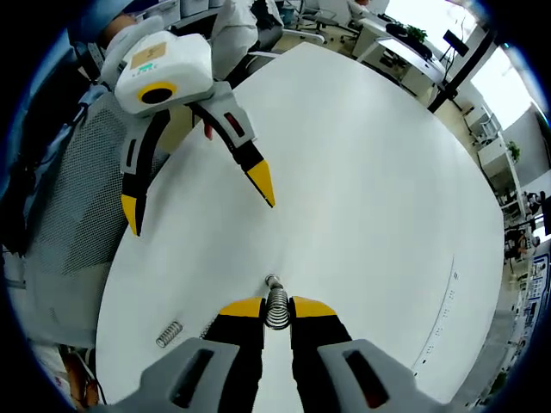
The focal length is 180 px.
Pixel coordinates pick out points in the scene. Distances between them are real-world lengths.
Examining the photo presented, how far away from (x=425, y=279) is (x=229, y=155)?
0.387m

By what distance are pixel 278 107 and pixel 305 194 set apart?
16.5 centimetres

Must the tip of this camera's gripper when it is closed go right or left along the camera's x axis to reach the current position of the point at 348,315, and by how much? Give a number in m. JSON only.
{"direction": "right", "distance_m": 0.090}

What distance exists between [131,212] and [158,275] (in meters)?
0.100

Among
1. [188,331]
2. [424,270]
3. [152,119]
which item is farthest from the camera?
[424,270]

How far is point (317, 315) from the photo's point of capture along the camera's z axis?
0.259 ft

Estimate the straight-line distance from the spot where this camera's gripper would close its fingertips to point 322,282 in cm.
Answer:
10.5

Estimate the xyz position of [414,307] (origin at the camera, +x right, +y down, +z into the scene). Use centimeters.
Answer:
(23.1, 16.1, 21.3)

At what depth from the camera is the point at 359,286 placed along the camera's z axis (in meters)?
0.216

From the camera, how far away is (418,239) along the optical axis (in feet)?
0.799

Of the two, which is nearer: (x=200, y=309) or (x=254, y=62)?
(x=200, y=309)

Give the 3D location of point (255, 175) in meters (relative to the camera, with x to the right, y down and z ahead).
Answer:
(-0.021, -0.034, 0.161)

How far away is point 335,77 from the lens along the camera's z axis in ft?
1.070

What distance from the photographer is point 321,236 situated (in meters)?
0.229

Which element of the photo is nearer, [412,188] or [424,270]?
[424,270]

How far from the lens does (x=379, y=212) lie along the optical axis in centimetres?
24.6

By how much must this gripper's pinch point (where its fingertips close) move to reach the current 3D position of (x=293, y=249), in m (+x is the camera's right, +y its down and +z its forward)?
(0.014, -0.017, 0.095)

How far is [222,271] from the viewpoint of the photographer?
0.205 metres

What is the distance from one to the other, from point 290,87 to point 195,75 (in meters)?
0.280

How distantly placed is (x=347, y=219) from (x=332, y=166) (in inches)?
3.24

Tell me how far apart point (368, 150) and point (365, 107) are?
12.5cm

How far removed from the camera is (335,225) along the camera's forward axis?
0.234 meters

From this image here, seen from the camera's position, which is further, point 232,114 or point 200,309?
point 200,309

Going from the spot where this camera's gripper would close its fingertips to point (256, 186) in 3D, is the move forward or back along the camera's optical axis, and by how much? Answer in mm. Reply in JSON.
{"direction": "forward", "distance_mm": 42}

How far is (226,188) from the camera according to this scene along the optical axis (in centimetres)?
23.2

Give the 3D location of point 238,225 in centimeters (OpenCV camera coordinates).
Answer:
(-5.0, 1.6, 22.1)

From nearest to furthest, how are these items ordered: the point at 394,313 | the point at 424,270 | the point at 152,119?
the point at 152,119
the point at 394,313
the point at 424,270
